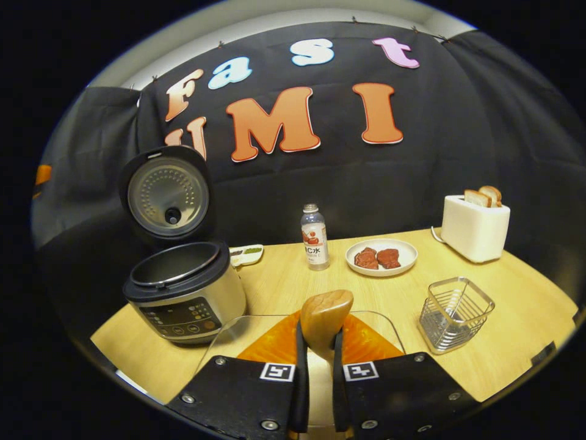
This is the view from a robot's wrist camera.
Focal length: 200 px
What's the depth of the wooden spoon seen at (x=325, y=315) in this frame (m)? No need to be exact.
I'd say 0.10 meters.
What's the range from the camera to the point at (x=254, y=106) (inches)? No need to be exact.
It's 24 inches away.
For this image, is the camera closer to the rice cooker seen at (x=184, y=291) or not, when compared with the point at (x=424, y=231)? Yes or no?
Yes.
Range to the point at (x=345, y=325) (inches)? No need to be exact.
Approximately 4 inches.
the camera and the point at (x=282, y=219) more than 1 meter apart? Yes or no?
No.
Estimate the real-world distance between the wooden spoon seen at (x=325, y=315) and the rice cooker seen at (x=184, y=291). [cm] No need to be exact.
They're about 22 centimeters apart.
